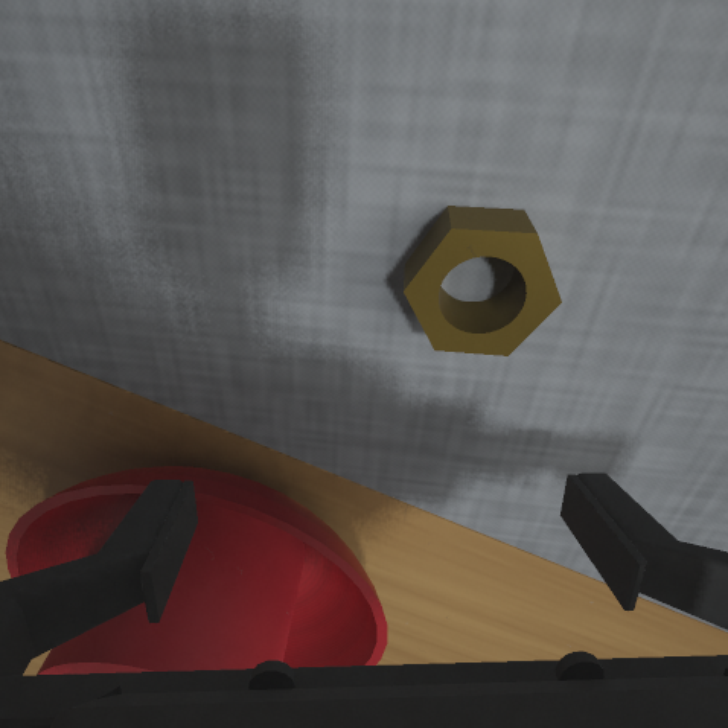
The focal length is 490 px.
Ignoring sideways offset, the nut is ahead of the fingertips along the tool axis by 9 mm.
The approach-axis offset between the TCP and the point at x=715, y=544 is 24 mm.
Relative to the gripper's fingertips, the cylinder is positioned 41 mm left, 31 mm down and 1 mm forward.
